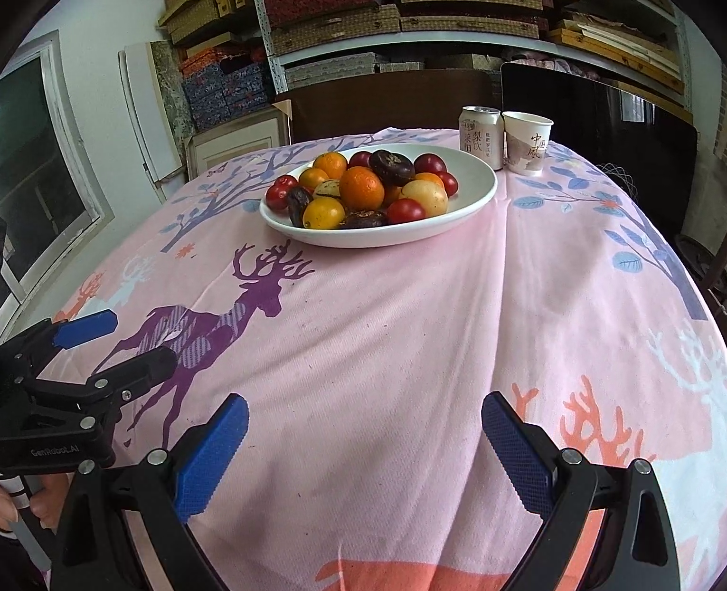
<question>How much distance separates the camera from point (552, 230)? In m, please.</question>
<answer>~0.234 metres</answer>
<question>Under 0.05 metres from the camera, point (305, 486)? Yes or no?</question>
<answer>no</answer>
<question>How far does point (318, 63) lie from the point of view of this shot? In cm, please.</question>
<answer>~95.6 centimetres</answer>
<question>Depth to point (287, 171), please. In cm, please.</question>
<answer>~48.3 centimetres</answer>
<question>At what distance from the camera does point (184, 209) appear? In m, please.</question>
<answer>~0.456 metres</answer>
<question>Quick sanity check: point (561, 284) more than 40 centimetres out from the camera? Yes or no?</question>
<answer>no</answer>
